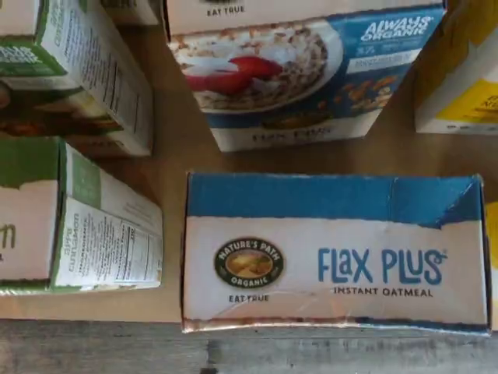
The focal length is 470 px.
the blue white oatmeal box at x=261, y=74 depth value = 24.8 cm
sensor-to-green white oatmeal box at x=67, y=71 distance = 24.4 cm
